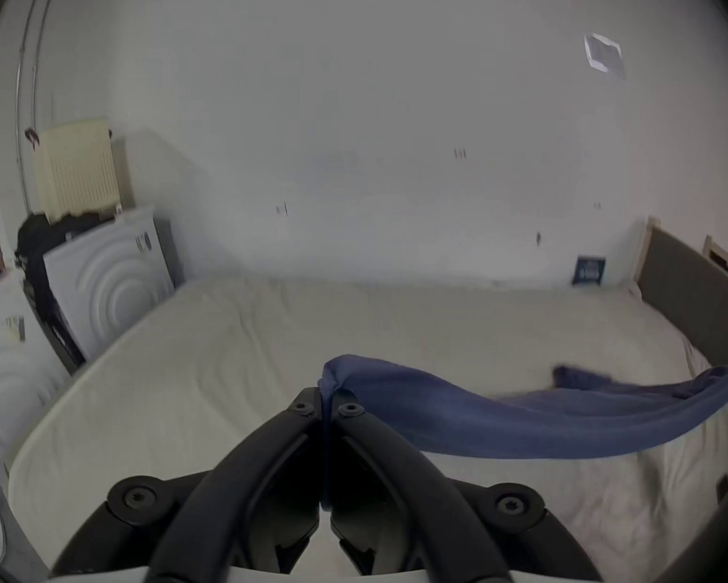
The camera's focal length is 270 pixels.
Check which of pixel (525, 400) and pixel (161, 263) is farther from the camera. Pixel (161, 263)
If you stretched a string from pixel (231, 490) straight to pixel (118, 387), how long would it be in centimeters? 71.3 centimeters
How much distance lies between pixel (273, 257) and pixel (381, 319), point to point in centimeters? 54.7 centimeters
Please compute the straight-line distance between pixel (479, 477) and pixel (525, 400). (in centimeters) 20.7 centimeters
